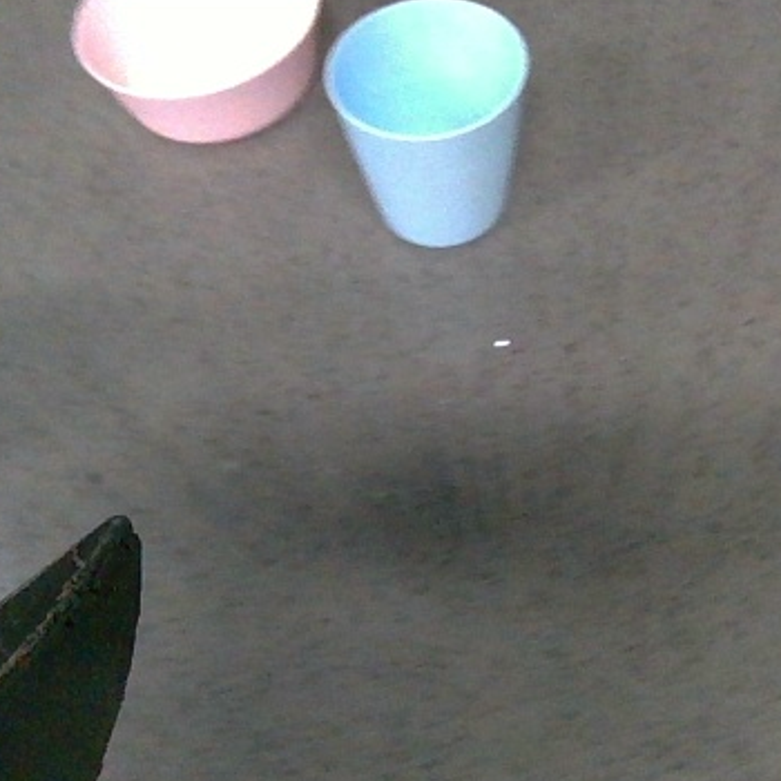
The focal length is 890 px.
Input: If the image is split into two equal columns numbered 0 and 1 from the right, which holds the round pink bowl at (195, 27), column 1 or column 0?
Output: Column 1.
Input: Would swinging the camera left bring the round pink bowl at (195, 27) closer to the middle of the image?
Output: Yes.
